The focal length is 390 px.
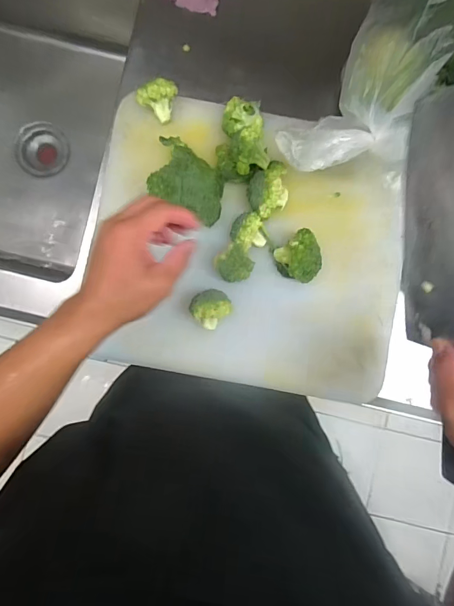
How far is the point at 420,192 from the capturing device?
0.31 m

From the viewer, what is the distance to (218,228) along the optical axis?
1.633 feet

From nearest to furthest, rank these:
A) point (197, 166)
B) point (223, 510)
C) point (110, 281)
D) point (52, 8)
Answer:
point (223, 510), point (110, 281), point (197, 166), point (52, 8)

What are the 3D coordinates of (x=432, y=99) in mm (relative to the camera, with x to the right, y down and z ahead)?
(148, -147, 283)

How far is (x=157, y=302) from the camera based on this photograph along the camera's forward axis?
0.35m

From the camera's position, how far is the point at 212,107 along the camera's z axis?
0.49 m

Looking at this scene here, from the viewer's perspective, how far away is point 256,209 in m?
0.47

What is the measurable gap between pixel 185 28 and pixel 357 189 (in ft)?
1.03

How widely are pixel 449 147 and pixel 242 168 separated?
227 millimetres

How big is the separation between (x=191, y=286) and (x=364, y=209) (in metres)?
0.24

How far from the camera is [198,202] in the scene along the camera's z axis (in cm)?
44.4

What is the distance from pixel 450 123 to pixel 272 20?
35.7 cm

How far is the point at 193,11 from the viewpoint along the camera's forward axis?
0.52m

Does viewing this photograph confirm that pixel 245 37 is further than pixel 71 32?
No

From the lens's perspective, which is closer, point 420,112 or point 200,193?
point 420,112

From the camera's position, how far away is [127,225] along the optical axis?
321 millimetres

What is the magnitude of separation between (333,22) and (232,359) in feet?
1.46

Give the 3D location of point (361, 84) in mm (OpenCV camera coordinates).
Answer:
(127, -206, 369)

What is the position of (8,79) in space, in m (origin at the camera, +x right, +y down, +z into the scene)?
(-0.466, -0.475, 0.834)

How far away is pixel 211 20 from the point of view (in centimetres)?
52.2

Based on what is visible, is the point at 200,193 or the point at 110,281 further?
the point at 200,193

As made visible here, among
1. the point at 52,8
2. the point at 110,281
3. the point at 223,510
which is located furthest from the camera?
the point at 52,8

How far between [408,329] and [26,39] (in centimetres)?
95.3
